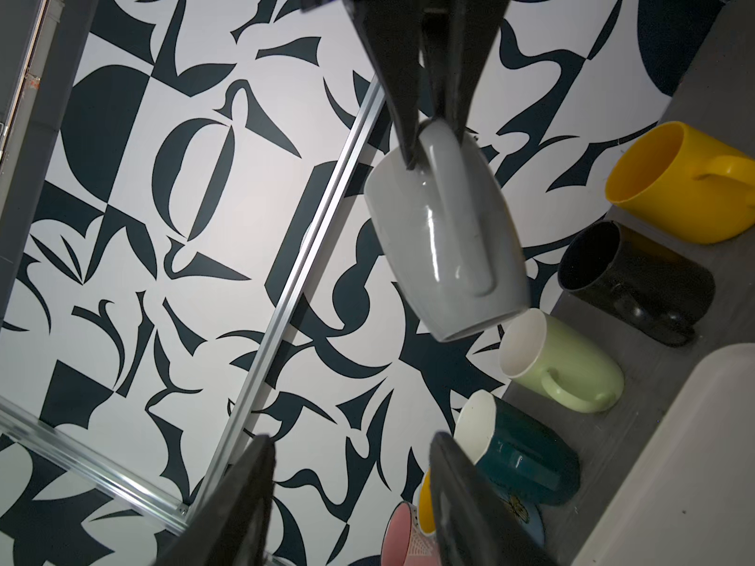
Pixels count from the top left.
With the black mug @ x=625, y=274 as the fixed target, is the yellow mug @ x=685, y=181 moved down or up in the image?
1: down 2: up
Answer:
1
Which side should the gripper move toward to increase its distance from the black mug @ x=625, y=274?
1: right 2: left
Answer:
2
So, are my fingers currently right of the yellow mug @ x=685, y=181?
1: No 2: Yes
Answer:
1
